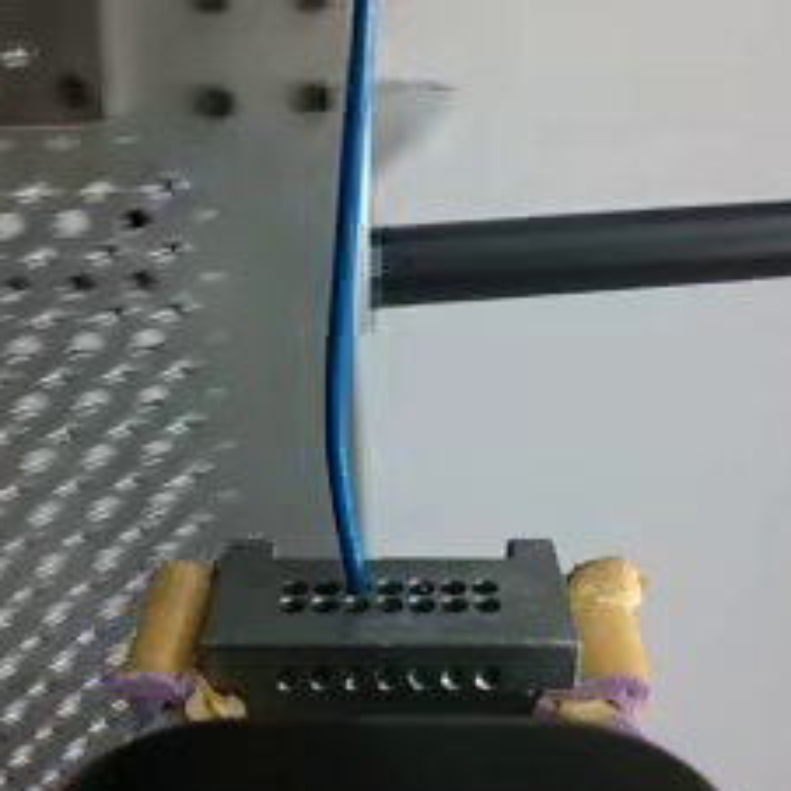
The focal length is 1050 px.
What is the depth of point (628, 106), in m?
0.386
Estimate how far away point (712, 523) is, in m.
0.450
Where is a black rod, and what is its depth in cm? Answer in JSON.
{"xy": [691, 246], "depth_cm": 40.2}
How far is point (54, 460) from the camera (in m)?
0.366
